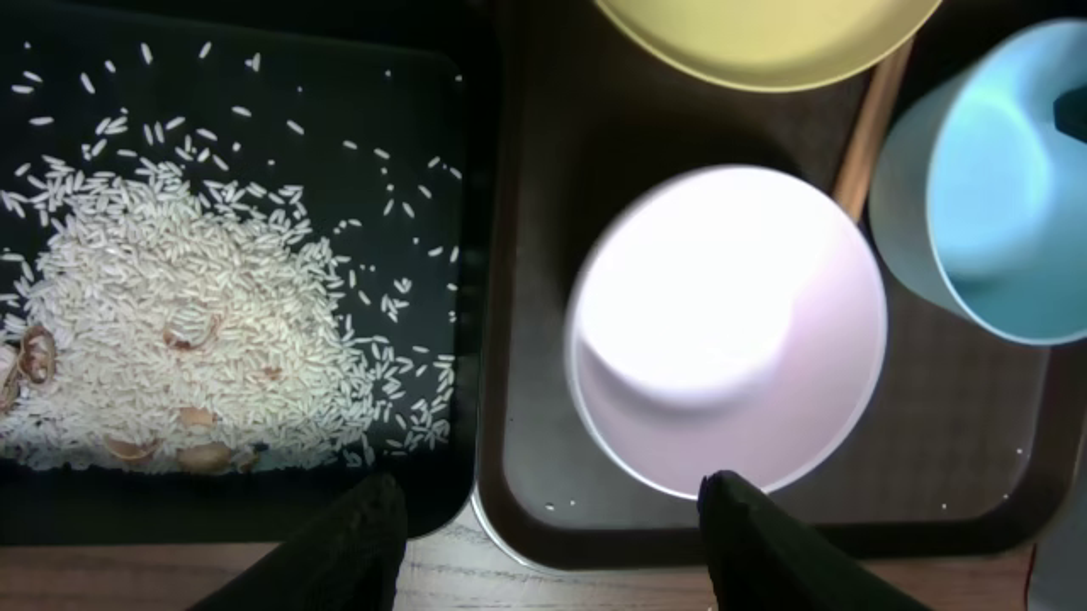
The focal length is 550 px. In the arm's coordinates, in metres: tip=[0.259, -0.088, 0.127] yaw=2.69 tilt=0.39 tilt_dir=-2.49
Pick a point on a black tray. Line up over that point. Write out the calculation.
Black tray: at (95, 506)
Where the gripper would land: (490, 364)
Error right in the image ≈ -0.140 m
Error up in the image ≈ -0.049 m
Image right, in the arm's axes = (cos(yaw), sin(yaw)) = (cos(2.69), sin(2.69)) = (-0.900, 0.436)
Image up, in the arm's axes = (-sin(yaw), cos(yaw)) = (-0.436, -0.900)
Move = error right · image right + error up · image up = -0.140 · (-0.900, 0.436) + (-0.049) · (-0.436, -0.900) = (0.147, -0.017) m
New position = tip + move = (0.259, -0.088) + (0.147, -0.017) = (0.406, -0.105) m
Length of the move = √(0.147² + (-0.017)²) = 0.148 m
Lined up before the move (within 0.02 m)? 0.148 ≥ 0.02, so no
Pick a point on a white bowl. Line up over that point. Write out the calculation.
White bowl: at (726, 316)
Where the gripper would land: (490, 364)
Error right in the image ≈ 0.102 m
Error up in the image ≈ 0.015 m
Image right, in the arm's axes = (cos(yaw), sin(yaw)) = (cos(2.69), sin(2.69)) = (-0.900, 0.436)
Image up, in the arm's axes = (-sin(yaw), cos(yaw)) = (-0.436, -0.900)
Move = error right · image right + error up · image up = 0.102 · (-0.900, 0.436) + 0.015 · (-0.436, -0.900) = (-0.098, 0.031) m
New position = tip + move = (0.259, -0.088) + (-0.098, 0.031) = (0.161, -0.057) m
Length of the move = √((-0.098)² + 0.031²) = 0.103 m
Lined up before the move (within 0.02 m)? 0.103 ≥ 0.02, so no
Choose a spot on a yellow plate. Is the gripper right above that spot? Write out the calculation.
Yellow plate: at (756, 44)
Where the gripper would land: (490, 364)
Error right in the image ≈ 0.111 m
Error up in the image ≈ 0.127 m
Image right, in the arm's axes = (cos(yaw), sin(yaw)) = (cos(2.69), sin(2.69)) = (-0.900, 0.436)
Image up, in the arm's axes = (-sin(yaw), cos(yaw)) = (-0.436, -0.900)
Move = error right · image right + error up · image up = 0.111 · (-0.900, 0.436) + 0.127 · (-0.436, -0.900) = (-0.155, -0.066) m
New position = tip + move = (0.259, -0.088) + (-0.155, -0.066) = (0.104, -0.154) m
Length of the move = √((-0.155)² + (-0.066)²) = 0.168 m
Lined up (within 0.02 m)? 0.168 ≥ 0.02, so no
